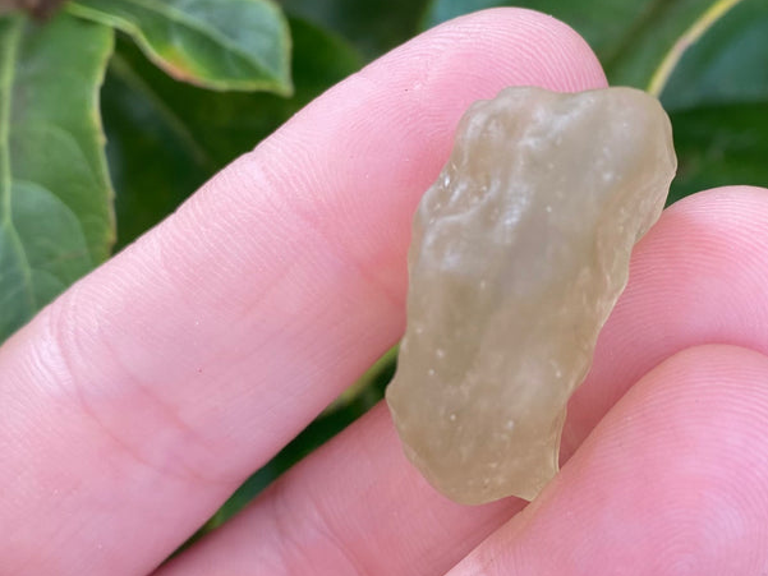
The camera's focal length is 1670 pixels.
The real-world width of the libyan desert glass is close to 1.8 centimeters.
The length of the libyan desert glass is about 3.7 centimeters.
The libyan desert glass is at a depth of 14.4 centimeters.
